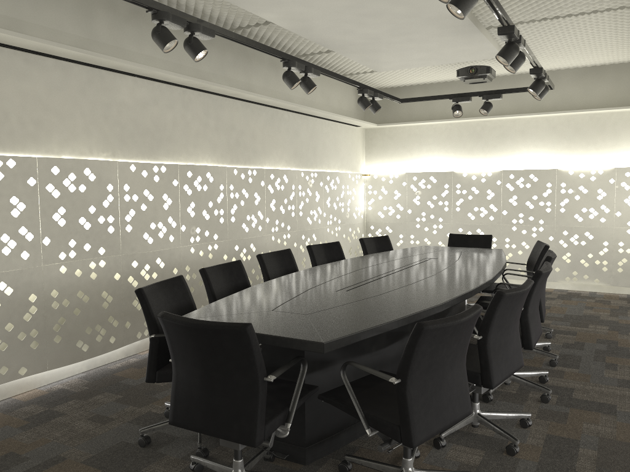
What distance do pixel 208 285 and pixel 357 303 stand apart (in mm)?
968

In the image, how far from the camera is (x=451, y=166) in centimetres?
694

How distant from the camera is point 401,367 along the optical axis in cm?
188

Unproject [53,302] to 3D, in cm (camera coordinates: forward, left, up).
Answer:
(343, 164, -42)

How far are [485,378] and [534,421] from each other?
614mm

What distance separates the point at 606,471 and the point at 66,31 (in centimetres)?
379

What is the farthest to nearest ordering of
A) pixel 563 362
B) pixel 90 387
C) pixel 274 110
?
pixel 274 110
pixel 563 362
pixel 90 387

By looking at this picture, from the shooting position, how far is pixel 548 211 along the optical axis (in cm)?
643

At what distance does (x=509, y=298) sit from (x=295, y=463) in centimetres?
119

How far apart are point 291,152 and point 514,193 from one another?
2.71 meters

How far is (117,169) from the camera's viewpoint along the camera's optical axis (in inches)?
148

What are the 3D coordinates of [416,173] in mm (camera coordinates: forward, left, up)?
(7014, -1301, 811)

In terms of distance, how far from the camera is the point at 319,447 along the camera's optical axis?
2.43 metres

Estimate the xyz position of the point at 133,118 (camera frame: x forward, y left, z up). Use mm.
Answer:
(3940, 1313, 846)

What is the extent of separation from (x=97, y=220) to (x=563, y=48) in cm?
436

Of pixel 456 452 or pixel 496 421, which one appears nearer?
pixel 456 452

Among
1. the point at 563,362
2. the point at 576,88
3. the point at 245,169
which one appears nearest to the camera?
the point at 563,362

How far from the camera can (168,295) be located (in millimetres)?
2738

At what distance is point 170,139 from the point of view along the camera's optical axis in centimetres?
427

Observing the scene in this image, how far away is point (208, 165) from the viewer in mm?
4679

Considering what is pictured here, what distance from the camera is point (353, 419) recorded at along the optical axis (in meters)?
2.61

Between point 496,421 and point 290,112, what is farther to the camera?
point 290,112
